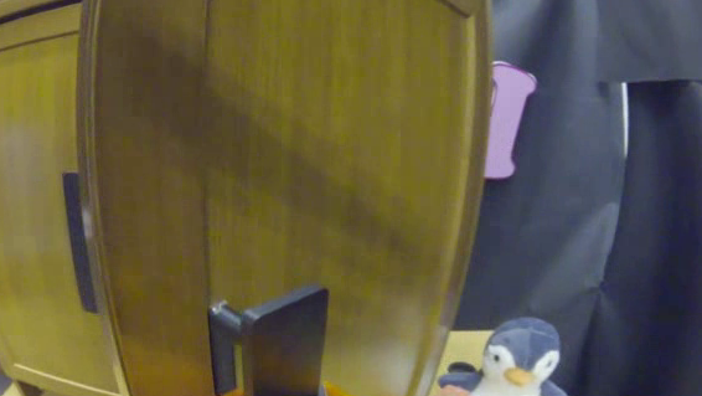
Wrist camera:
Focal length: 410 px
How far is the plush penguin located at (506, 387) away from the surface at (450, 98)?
417 millimetres

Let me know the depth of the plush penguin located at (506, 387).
441 millimetres

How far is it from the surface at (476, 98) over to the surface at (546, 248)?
796 millimetres

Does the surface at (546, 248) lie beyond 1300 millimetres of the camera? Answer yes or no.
No

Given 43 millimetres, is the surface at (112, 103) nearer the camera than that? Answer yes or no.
No

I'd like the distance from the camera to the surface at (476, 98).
297 millimetres

